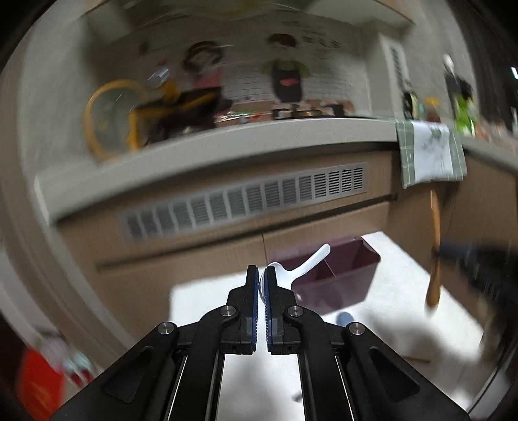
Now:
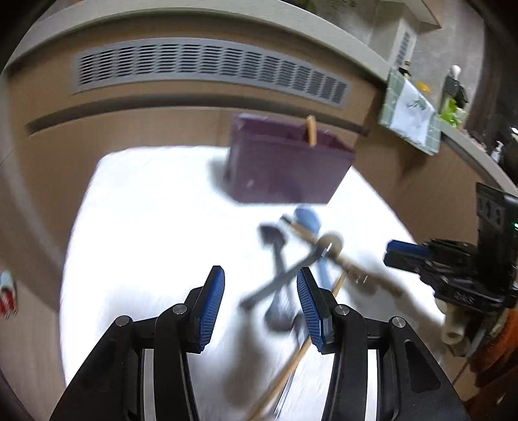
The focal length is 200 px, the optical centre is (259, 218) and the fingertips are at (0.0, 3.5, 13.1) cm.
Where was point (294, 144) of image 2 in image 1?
[324, 282]
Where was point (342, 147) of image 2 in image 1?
[367, 257]
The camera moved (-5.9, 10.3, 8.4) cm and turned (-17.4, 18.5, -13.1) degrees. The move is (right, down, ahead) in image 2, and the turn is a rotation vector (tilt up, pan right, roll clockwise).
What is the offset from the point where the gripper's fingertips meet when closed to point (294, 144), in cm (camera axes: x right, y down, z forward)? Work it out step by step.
Same point in image 1: (324, 282)
Lens distortion: too large to triangulate
Depth: about 22.8 cm
Right of the camera: about 4.2 cm
Down from the camera: about -9.1 cm
From the fingertips = (right, down, depth) - fingertips = (4.2, -9.1, 22.8) - (0.0, 3.5, 13.1) = (4.2, -12.6, 9.7) cm
Would the fingertips close on that exact spot? no
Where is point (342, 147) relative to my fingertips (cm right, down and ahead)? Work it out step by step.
Same point in image 1: (367, 257)
Lens distortion: too large to triangulate
Depth: about 30.0 cm
Right of the camera: about 14.0 cm
Down from the camera: about -12.0 cm
From the fingertips = (right, down, depth) - fingertips = (14.0, -12.0, 30.0) - (0.0, 3.5, 13.1) = (14.0, -15.5, 16.9) cm
Would the fingertips close on that exact spot? no
